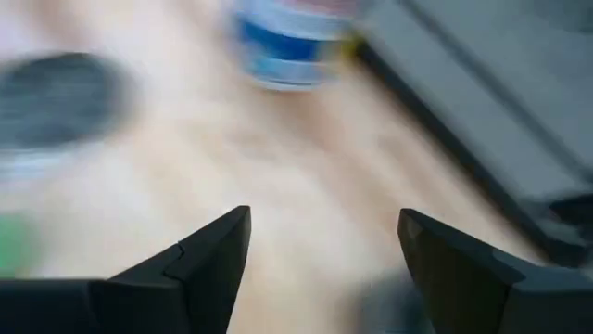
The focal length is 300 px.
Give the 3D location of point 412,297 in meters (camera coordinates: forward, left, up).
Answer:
(0.238, -0.093, -0.102)

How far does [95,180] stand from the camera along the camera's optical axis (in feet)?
0.715

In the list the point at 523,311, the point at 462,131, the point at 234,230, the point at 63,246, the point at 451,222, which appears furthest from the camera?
the point at 462,131

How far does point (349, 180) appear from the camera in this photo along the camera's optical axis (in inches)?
10.43

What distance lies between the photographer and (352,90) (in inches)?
11.84

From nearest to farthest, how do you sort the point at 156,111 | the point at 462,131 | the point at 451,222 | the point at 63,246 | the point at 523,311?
the point at 523,311 → the point at 63,246 → the point at 156,111 → the point at 451,222 → the point at 462,131

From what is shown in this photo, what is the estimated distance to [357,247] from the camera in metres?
0.245

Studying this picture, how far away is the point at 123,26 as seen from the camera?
269 millimetres

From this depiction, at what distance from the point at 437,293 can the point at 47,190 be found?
0.812 ft

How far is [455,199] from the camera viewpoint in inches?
11.13

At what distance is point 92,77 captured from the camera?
0.244m

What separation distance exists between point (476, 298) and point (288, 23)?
0.193 meters

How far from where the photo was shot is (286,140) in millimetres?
265

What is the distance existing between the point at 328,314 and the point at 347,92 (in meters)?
0.200

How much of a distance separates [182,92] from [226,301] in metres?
0.218

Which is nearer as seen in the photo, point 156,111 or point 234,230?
point 234,230

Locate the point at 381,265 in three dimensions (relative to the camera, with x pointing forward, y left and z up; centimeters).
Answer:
(24.4, -7.0, -7.8)

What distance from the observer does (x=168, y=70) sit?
0.263 metres

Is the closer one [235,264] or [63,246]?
[235,264]

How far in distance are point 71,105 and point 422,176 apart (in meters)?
0.302

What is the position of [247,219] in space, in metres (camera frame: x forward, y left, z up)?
(0.104, 0.016, -0.017)

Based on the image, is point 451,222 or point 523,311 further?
point 451,222

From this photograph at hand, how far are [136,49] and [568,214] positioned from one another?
42.9cm
